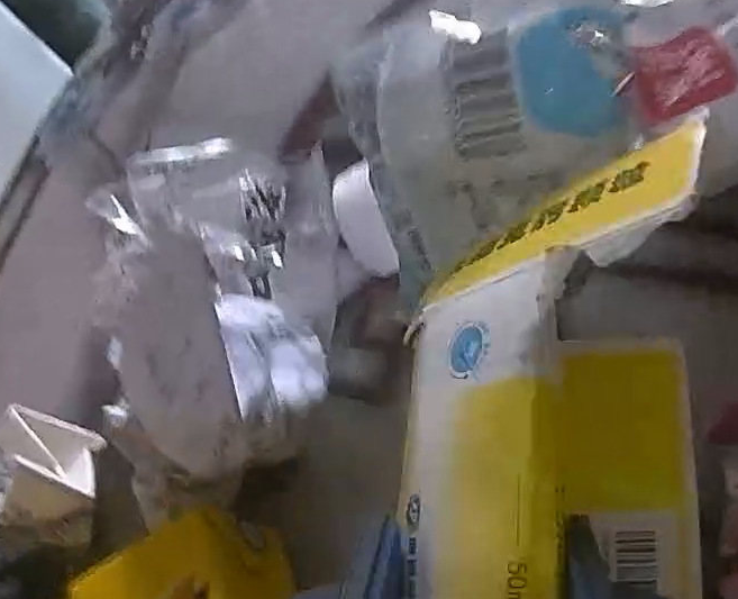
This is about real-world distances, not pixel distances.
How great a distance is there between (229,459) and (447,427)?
2.62 inches

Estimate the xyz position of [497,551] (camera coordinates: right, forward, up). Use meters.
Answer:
(0.019, 0.101, -0.039)

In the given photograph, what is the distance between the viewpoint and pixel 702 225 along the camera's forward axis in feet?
0.558

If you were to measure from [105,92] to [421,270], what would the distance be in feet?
0.943

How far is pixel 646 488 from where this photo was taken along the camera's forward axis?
0.126 meters

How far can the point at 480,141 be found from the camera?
0.147 m

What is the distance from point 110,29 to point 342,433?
1.162 ft

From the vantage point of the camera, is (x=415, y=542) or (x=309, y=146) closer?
(x=415, y=542)

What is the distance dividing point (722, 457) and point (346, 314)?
0.382ft

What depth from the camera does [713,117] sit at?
134 millimetres

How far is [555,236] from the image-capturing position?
117mm

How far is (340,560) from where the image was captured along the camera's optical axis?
17.4cm

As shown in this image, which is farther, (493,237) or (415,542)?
(493,237)

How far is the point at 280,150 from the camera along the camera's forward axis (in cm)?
26.4

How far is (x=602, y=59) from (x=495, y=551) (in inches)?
4.07

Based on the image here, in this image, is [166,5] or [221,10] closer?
[221,10]

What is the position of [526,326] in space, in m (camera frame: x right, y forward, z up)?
(0.026, 0.113, -0.004)

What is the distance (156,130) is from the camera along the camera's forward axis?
31.7 cm

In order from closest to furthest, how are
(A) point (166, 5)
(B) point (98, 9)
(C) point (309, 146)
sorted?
(C) point (309, 146)
(A) point (166, 5)
(B) point (98, 9)

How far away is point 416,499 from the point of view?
0.118 metres

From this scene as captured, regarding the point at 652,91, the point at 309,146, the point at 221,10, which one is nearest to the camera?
the point at 652,91

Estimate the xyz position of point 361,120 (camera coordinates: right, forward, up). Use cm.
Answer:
(-0.3, 16.7, 4.4)

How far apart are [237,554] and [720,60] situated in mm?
157
